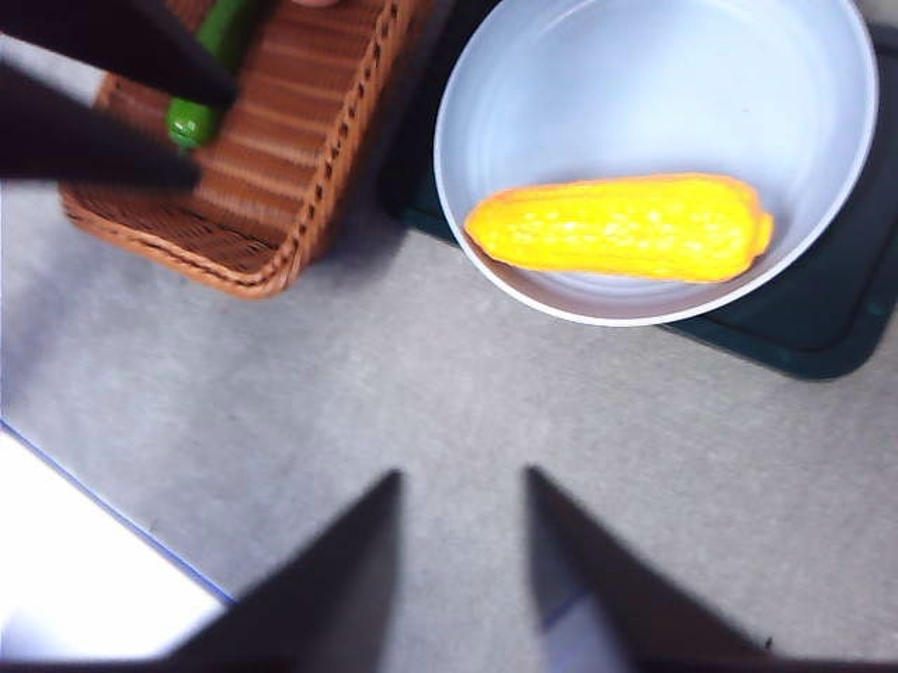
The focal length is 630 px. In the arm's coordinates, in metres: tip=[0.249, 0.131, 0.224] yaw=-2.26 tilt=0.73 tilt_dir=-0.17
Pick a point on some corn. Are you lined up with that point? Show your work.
Corn: pixel (619, 226)
Spot straight below the gripper: (629, 494)
Error right in the image ≈ 0.010 m
Error up in the image ≈ 0.114 m
Image right, in the arm's axes = (cos(yaw), sin(yaw)) = (cos(-2.26), sin(-2.26)) = (-0.636, -0.772)
Image up, in the arm's axes = (-sin(yaw), cos(yaw)) = (0.772, -0.636)
Move = error right × image right + error up × image up = 0.010 × (-0.636, -0.772) + 0.114 × (0.772, -0.636) = (0.082, -0.080) m
New position = tip + move = (0.249, 0.131) + (0.082, -0.080) = (0.331, 0.051) m
Length of the move = √(0.082² + (-0.080)²) = 0.115 m
Lined up (within 0.02 m)? 0.115 ≥ 0.02, so no
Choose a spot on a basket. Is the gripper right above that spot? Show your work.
Basket: pixel (302, 125)
Spot straight below the gripper: (629, 494)
Error right in the image ≈ -0.180 m
Error up in the image ≈ 0.218 m
Image right, in the arm's axes = (cos(yaw), sin(yaw)) = (cos(-2.26), sin(-2.26)) = (-0.636, -0.772)
Image up, in the arm's axes = (-sin(yaw), cos(yaw)) = (0.772, -0.636)
Move = error right × image right + error up × image up = -0.180 × (-0.636, -0.772) + 0.218 × (0.772, -0.636) = (0.283, 0.000) m
New position = tip + move = (0.249, 0.131) + (0.283, 0.000) = (0.532, 0.131) m
Length of the move = √(0.283² + 0.000²) = 0.283 m
Lined up (within 0.02 m)? 0.283 ≥ 0.02, so no
